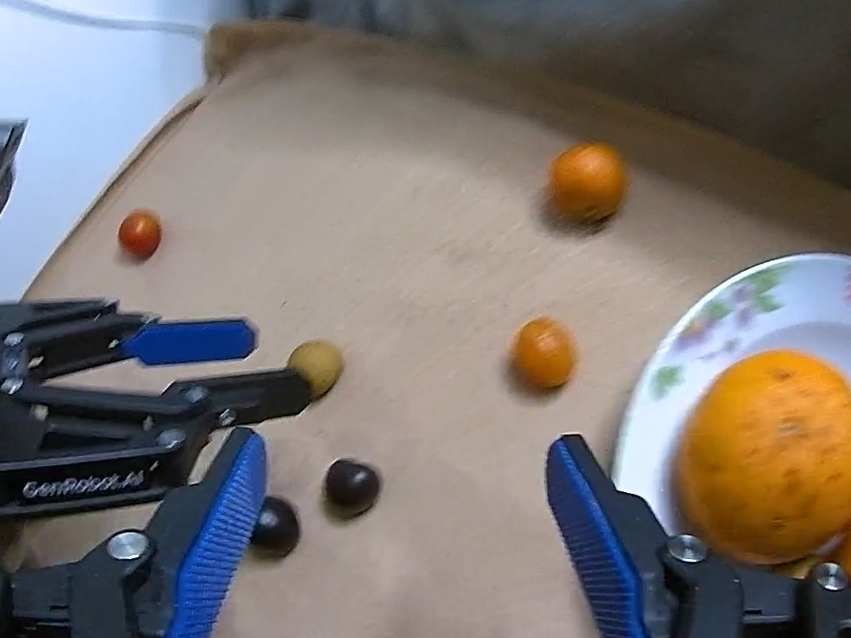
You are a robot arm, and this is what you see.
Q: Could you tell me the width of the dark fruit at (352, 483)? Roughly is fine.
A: About 0.02 metres.
